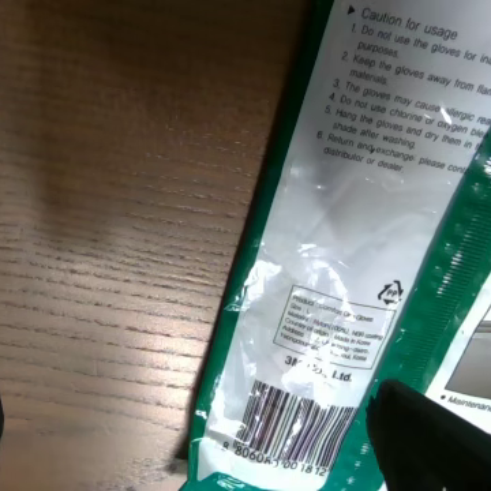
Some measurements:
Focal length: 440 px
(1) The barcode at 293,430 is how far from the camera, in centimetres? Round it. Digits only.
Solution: 15
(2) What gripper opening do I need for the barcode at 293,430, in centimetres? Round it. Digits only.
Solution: 3
